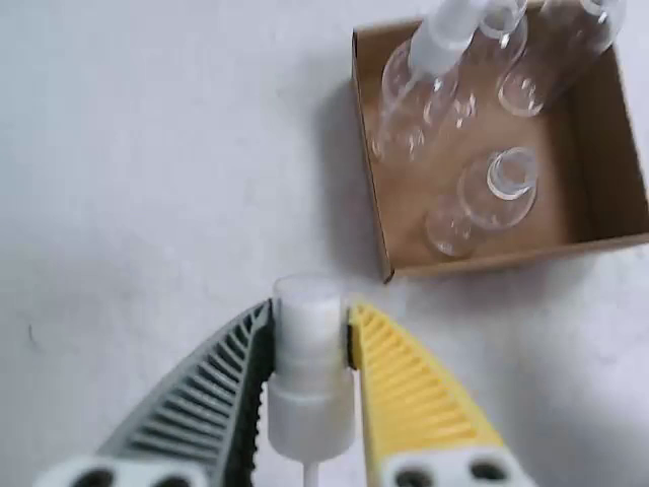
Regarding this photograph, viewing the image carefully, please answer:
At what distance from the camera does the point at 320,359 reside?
11.8 centimetres

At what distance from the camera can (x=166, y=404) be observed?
0.296 ft

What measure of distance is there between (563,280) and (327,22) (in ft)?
0.858

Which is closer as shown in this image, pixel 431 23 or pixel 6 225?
pixel 431 23

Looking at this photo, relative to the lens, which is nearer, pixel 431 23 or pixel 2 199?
pixel 431 23

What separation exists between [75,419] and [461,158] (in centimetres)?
32.2

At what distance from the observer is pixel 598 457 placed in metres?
0.293

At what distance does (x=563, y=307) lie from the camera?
0.317 meters

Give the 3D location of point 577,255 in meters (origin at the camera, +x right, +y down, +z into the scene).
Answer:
(0.161, 0.006, 0.293)

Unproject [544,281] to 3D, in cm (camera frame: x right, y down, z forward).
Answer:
(15.2, 2.5, 32.0)

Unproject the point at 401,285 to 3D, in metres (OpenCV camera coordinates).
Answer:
(0.053, 0.028, 0.320)

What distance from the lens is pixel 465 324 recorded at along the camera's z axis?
314 mm

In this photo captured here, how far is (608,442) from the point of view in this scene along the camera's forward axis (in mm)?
295

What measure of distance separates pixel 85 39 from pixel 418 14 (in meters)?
0.263

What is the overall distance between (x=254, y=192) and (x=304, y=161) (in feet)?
0.144

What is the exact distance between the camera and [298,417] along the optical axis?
12.1 centimetres

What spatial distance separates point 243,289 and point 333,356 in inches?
8.27

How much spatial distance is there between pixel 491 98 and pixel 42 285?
35.3cm

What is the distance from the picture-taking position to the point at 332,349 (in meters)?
0.119

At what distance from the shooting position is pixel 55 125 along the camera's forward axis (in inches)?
13.78
